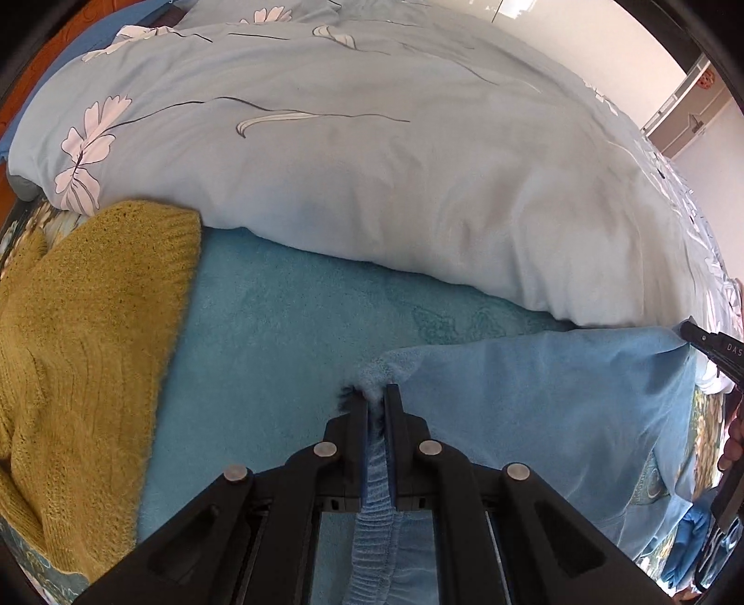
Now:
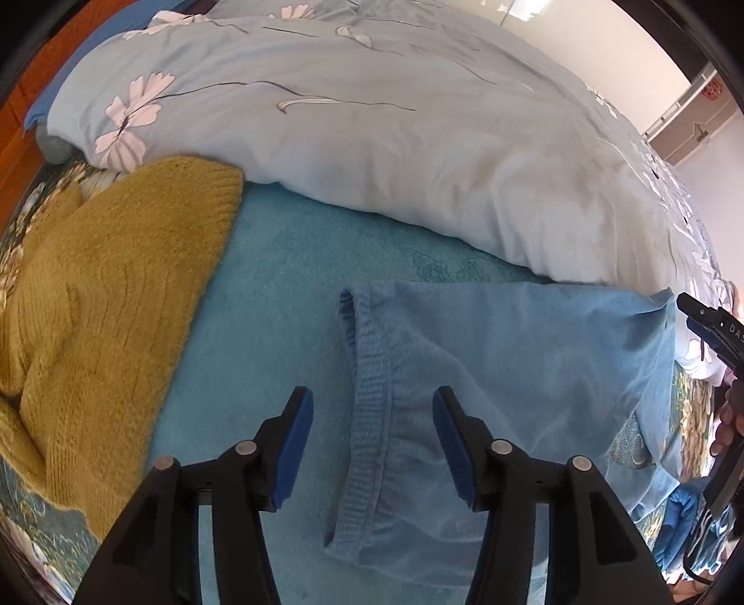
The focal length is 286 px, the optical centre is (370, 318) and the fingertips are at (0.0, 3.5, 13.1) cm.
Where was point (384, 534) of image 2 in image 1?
out of view
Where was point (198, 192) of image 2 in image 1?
[149, 247]
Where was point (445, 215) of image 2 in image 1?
[453, 260]
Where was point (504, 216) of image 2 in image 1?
[524, 255]
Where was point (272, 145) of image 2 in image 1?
[231, 179]
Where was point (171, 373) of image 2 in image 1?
[145, 464]
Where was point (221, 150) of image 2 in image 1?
[173, 189]
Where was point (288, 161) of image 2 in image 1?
[252, 200]
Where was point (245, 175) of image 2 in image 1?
[203, 220]
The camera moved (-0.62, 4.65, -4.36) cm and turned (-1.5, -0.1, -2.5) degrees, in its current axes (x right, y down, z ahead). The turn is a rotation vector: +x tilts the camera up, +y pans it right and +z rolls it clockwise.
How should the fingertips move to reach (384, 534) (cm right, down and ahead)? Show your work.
In image 1: out of view, so can't triangulate
Depth by eye ≈ 17.9 cm
Right of the camera ≈ 1.1 cm
Down from the camera ≈ 17.2 cm
Offset = (right, down, depth) - fingertips = (1.1, 17.2, 17.9) - (0.0, 3.5, 13.1) = (1.1, 13.7, 4.8) cm
Would closing now pinch that exact spot? no
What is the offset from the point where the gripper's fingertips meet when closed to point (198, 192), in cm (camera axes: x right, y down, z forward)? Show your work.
In image 1: (149, 247)
Lens distortion: too large to triangulate
Depth by eye ≈ 19.5 cm
Right of the camera ≈ -14.8 cm
Down from the camera ≈ -10.8 cm
Offset = (right, down, depth) - fingertips = (-14.8, -10.8, 19.5) - (0.0, 3.5, 13.1) = (-14.8, -14.3, 6.4) cm
Would closing now pinch that exact spot? no
